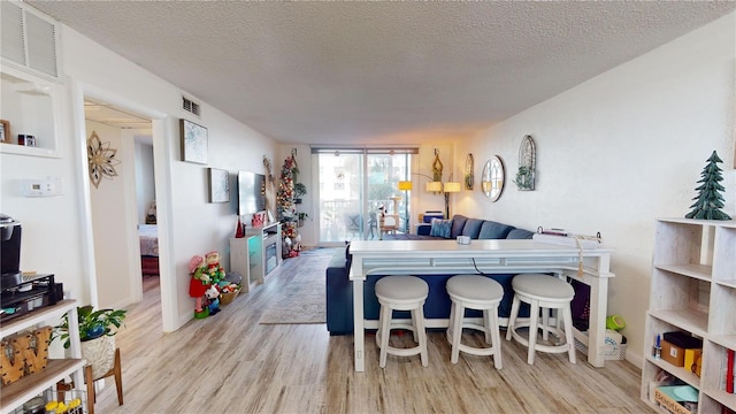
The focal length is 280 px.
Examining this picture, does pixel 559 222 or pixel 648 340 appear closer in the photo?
pixel 648 340

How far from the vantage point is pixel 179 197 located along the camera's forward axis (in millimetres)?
2838

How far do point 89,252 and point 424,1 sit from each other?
2619mm

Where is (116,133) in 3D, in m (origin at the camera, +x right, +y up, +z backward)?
(-2.97, 0.86, -3.32)

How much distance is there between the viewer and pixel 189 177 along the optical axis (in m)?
2.99

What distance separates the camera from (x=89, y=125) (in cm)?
309

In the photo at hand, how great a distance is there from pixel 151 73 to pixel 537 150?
408 cm

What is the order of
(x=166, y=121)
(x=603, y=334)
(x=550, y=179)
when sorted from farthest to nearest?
(x=550, y=179) > (x=166, y=121) > (x=603, y=334)

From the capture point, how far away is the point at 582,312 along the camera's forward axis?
253 centimetres

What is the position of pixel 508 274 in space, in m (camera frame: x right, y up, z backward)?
(1.33, -0.64, -2.65)

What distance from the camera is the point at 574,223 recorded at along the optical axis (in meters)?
2.83

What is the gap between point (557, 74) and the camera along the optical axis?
8.06ft

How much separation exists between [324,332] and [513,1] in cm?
286

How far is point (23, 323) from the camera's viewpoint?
127cm

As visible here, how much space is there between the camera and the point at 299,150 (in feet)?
21.0

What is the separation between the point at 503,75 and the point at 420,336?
2313mm

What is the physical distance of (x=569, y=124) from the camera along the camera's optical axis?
287 centimetres

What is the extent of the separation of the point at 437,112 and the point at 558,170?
5.08 ft

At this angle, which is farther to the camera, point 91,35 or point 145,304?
point 145,304

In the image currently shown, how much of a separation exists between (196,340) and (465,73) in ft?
11.1

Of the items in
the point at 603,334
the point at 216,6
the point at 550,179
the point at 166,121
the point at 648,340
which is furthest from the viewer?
the point at 550,179

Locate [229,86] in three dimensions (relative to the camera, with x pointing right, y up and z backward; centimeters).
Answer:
(-134, 117, -272)

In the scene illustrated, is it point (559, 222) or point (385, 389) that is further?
point (559, 222)
